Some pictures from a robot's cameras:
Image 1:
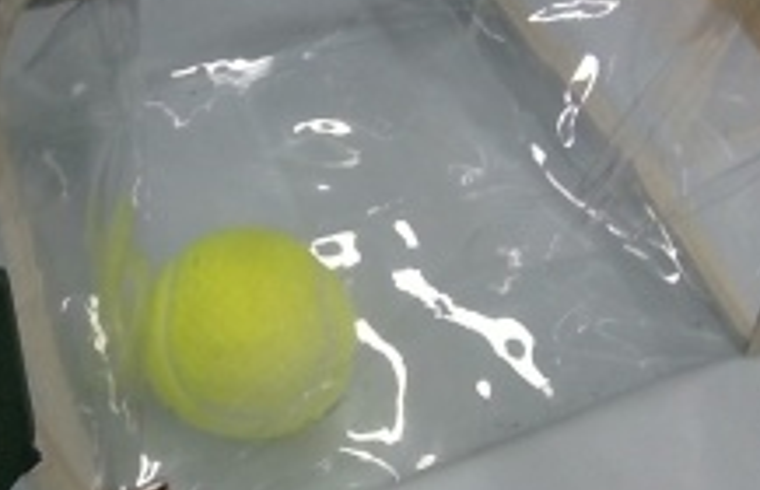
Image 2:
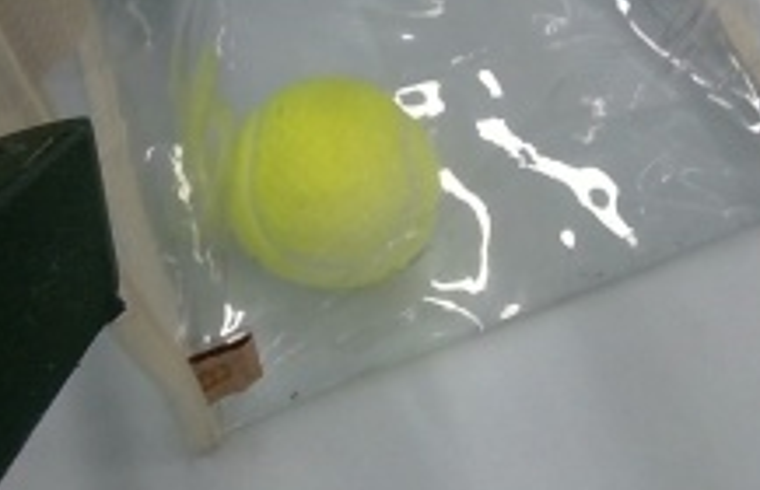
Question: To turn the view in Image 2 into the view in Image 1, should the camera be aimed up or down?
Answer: Up

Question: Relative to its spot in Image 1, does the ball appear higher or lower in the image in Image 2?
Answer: Higher

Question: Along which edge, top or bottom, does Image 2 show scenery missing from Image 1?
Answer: Bottom

